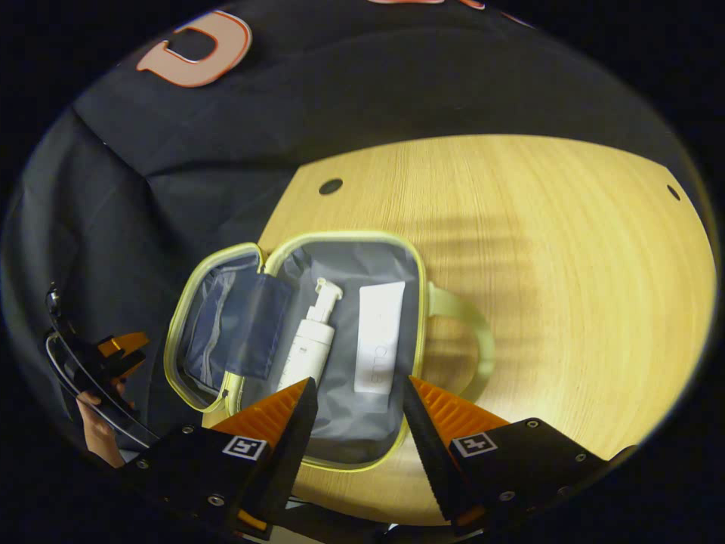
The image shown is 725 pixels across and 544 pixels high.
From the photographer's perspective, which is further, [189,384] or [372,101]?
[372,101]

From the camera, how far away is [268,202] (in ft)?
2.09

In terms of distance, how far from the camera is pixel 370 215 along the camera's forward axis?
0.40 m

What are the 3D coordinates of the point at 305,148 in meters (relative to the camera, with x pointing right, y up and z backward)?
(-0.126, 0.322, -0.476)

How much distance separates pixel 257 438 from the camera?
71mm

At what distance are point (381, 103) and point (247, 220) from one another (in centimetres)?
51.0

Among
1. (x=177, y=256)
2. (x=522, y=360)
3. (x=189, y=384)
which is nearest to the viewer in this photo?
(x=522, y=360)

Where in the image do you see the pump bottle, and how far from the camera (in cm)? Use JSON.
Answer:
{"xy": [309, 348], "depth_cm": 25.3}

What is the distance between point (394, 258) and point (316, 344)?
14.6 cm

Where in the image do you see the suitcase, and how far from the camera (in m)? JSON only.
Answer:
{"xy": [352, 446], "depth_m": 0.200}

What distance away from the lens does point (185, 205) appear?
52.4cm

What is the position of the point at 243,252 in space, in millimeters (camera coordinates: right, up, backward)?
(-194, 37, -361)

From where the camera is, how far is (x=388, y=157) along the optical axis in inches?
18.04

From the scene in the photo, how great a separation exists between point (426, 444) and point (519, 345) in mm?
199

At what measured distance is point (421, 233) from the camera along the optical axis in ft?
1.11

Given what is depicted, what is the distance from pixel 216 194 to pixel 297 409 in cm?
68.6

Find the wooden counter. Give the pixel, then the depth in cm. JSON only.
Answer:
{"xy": [547, 250], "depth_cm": 24.9}

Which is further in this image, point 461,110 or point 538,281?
point 461,110

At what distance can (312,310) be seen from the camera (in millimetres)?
298

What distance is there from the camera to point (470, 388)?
214 mm
